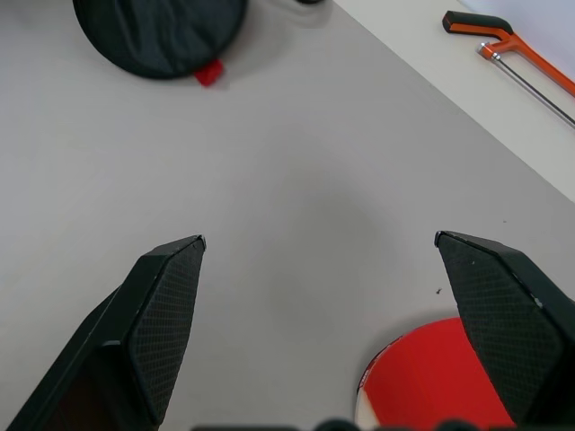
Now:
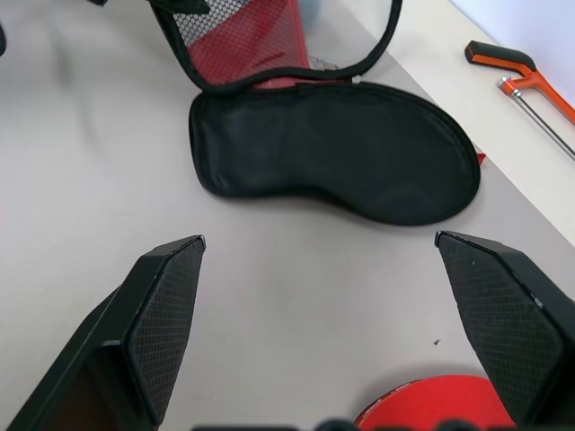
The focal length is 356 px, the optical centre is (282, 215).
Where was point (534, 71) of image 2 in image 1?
[511, 34]
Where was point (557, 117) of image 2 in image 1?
[538, 75]
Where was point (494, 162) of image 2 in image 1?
[479, 123]
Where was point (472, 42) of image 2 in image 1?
[448, 12]
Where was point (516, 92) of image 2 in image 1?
[495, 55]
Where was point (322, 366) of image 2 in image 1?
[330, 321]
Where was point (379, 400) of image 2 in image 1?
[386, 346]
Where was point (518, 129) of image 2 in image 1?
[501, 91]
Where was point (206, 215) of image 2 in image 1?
[207, 195]
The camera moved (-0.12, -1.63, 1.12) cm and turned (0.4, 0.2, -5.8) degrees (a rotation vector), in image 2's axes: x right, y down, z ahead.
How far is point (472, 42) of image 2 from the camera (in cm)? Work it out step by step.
Same point in image 1: (448, 12)
Lens distortion: small
With the camera's turn undone = (448, 12) rotated by (-0.4, -0.2, 5.8) degrees = (465, 33)
Disparity in y = 33 - 42 = -9 px, too small to triangulate
Estimated depth ≈ 38.2 cm
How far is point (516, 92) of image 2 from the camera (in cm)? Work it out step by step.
Same point in image 1: (495, 55)
Lens distortion: small
With the camera's turn undone = (495, 55) rotated by (-0.4, -0.2, 5.8) degrees = (508, 80)
Disparity in y = 80 - 92 = -12 px
Pixels from centre = 80 - 215 = -135 px
Depth = (focal length * move down - pixels from centre * move ahead) / disparity = (356 * (-1.63) - (-135) * 1.12) / (-12) = (-580.28 - (-151.2)) / (-12) = -429.08 / (-12) = 35.8 cm
